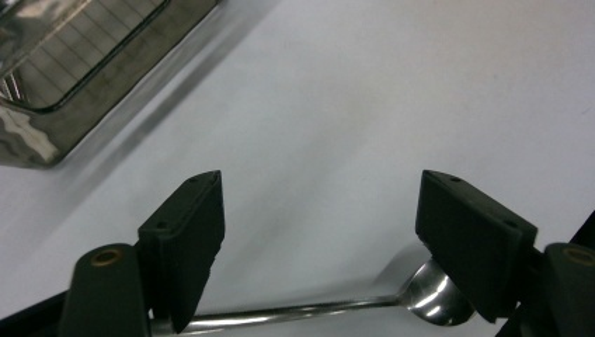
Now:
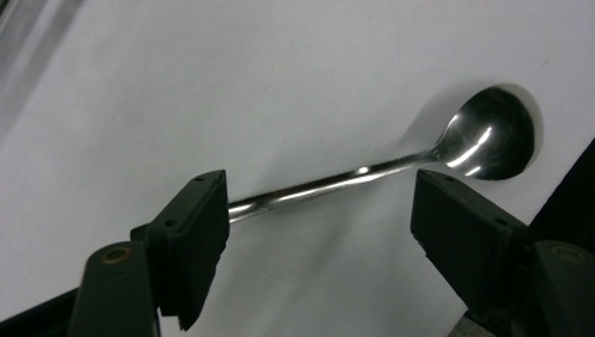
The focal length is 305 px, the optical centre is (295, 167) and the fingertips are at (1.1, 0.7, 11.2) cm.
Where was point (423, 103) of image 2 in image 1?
[396, 252]
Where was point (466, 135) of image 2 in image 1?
[427, 285]
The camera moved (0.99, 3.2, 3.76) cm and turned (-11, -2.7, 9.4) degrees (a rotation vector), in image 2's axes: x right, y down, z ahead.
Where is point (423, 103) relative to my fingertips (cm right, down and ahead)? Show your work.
Same point in image 1: (396, 252)
Lens distortion: small
With the camera's turn undone = (396, 252) rotated by (11, 2.7, -9.4) degrees = (417, 174)
Shift in y = 174 - 103 = 71 px
Pixels from centre = 174 - 167 = 7 px
Depth = (focal length * move down - pixels from centre * move ahead) / shift = (305 * 3.2 - 7 * 3.76) / 71 = (976 - 26.32) / 71 = 949.68 / 71 = 13.4 cm
Right of the camera = (x - centre x) * depth / focal length = (423 - 295) * 13.4 / 305 = 5.6 cm
Down from the camera = (y - centre y) * depth / focal length = (103 - 167) * 13.4 / 305 = -2.8 cm
From the fingertips = (right, down, depth) - fingertips = (5.6, -2.8, 13.4) - (1.1, 0.7, 11.2) = (4.5, -3.5, 2.2) cm
Between the fingers? no
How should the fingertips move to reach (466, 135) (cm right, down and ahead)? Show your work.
Same point in image 1: (427, 285)
Lens distortion: small
With the camera's turn undone = (427, 285) rotated by (11, 2.7, -9.4) degrees = (450, 200)
Shift in y = 200 - 135 = 65 px
Pixels from centre = 200 - 167 = 33 px
Depth = (focal length * move down - pixels from centre * move ahead) / shift = (305 * 3.2 - 33 * 3.76) / 65 = (976 - 124.08) / 65 = 851.92 / 65 = 13.1 cm
Right of the camera = (x - centre x) * depth / focal length = (466 - 295) * 13.1 / 305 = 7.3 cm
Down from the camera = (y - centre y) * depth / focal length = (135 - 167) * 13.1 / 305 = -1.4 cm
From the fingertips = (right, down, depth) - fingertips = (7.3, -1.4, 13.1) - (1.1, 0.7, 11.2) = (6.2, -2.1, 1.9) cm
Between the fingers? no
